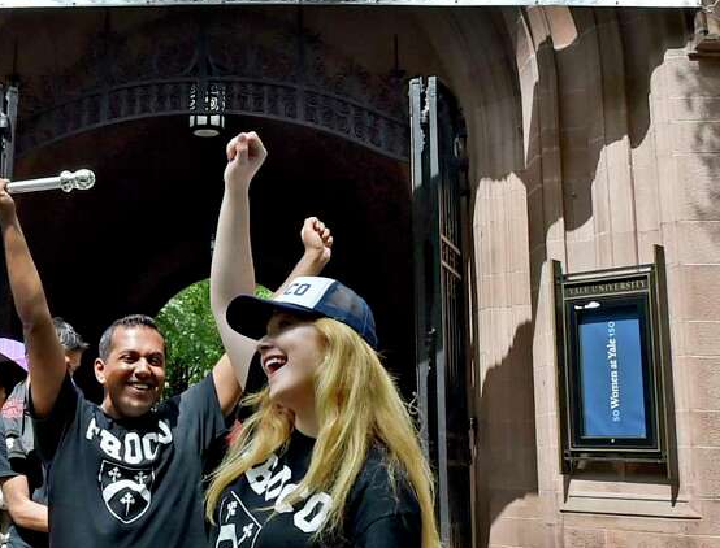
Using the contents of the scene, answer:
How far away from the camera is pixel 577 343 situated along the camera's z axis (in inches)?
267

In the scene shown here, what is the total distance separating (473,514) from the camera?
7.75 meters

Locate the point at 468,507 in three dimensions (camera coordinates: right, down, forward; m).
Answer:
(1.07, 2.35, 7.82)

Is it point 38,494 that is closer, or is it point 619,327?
point 38,494

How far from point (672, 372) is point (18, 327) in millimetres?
7126

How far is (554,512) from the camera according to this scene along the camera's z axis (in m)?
6.72

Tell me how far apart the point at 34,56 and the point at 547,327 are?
7162mm

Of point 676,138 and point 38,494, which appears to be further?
point 676,138

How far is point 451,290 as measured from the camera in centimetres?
795

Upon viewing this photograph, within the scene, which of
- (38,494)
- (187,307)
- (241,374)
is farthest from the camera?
(187,307)

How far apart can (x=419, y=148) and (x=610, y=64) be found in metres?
1.72

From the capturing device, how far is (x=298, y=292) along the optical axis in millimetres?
1811

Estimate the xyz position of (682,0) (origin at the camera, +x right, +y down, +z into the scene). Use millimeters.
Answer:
(2439, -2047, 6752)

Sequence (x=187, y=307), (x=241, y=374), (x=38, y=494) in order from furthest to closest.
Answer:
(x=187, y=307) > (x=38, y=494) > (x=241, y=374)

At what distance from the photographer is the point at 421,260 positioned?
7.59 m

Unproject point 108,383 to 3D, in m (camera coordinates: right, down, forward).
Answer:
(-0.77, 0.34, 2.33)

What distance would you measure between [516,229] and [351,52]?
3891 millimetres

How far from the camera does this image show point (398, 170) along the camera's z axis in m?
14.3

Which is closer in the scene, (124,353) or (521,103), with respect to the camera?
(124,353)

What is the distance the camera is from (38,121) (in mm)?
9131

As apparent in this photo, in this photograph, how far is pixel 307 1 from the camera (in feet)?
22.0

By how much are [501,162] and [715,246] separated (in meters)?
2.44

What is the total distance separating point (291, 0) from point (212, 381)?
16.3ft
